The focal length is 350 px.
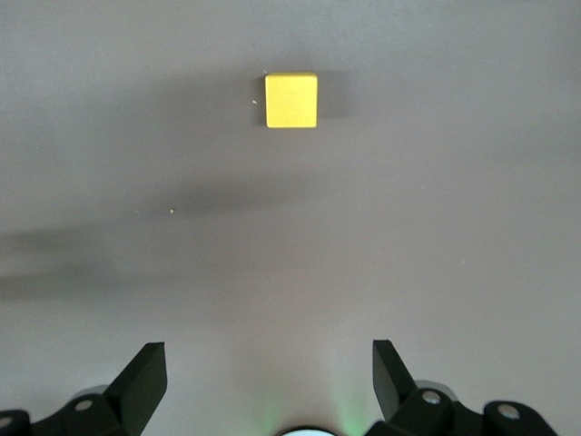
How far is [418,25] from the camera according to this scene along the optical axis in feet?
1.13

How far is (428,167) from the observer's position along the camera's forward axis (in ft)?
1.33

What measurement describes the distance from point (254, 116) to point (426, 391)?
0.33 m

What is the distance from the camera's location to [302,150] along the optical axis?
40.0 centimetres

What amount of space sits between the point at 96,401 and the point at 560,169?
487mm

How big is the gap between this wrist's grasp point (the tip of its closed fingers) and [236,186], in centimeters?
28.1

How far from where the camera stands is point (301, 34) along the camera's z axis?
1.146ft

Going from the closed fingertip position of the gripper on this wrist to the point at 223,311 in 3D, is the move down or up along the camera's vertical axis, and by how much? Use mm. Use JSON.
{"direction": "down", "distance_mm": 72}

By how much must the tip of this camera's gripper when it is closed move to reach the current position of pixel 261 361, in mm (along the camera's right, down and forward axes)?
(-37, 162, 385)

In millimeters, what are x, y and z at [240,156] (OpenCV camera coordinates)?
(-61, -72, 405)

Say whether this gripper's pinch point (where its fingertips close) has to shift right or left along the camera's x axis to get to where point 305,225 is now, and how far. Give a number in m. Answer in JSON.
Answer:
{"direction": "right", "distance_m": 0.027}

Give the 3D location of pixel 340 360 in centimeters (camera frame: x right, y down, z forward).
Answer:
(7.5, 21.9, 54.5)

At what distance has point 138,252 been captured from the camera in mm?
464

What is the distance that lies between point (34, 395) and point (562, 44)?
88.8 cm

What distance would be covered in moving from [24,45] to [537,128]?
549 millimetres

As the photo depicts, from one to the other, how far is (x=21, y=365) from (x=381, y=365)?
0.66 meters

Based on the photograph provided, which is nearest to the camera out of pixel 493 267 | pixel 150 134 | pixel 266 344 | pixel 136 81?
pixel 136 81

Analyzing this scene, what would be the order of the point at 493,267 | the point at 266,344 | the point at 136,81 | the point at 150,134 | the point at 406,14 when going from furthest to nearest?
1. the point at 266,344
2. the point at 493,267
3. the point at 150,134
4. the point at 136,81
5. the point at 406,14

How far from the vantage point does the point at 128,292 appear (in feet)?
1.62

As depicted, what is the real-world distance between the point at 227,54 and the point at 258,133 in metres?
0.09

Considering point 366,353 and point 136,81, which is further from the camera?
point 366,353

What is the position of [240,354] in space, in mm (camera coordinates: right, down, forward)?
(-82, 210, 543)

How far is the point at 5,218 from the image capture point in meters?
0.45

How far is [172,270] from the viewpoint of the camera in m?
0.48

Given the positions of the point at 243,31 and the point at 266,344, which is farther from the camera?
the point at 266,344

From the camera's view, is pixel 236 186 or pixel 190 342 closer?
pixel 236 186

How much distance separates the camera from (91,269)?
0.48 m
